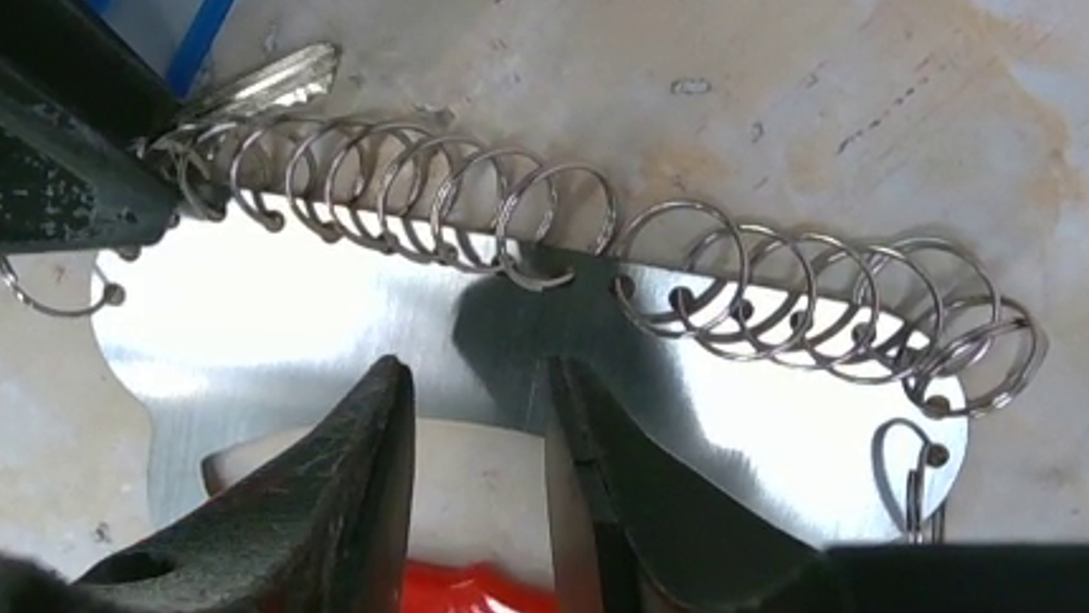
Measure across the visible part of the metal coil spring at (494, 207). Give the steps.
Real size ≈ 15.0 cm
Endpoints: (187, 124), (1045, 357)
Size in the image = sqrt((1045 - 187)^2 + (357 - 124)^2) = 889 px
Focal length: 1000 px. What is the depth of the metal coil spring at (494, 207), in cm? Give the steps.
Distance = focal length * real size / size in the image = 1000 * 15.0 / 889 = 16.9 cm
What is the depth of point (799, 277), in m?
0.165
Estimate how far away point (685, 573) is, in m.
0.070
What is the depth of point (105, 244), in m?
0.150
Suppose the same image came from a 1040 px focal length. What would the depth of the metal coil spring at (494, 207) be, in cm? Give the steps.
Distance = focal length * real size / size in the image = 1040 * 15.0 / 889 = 17.5 cm
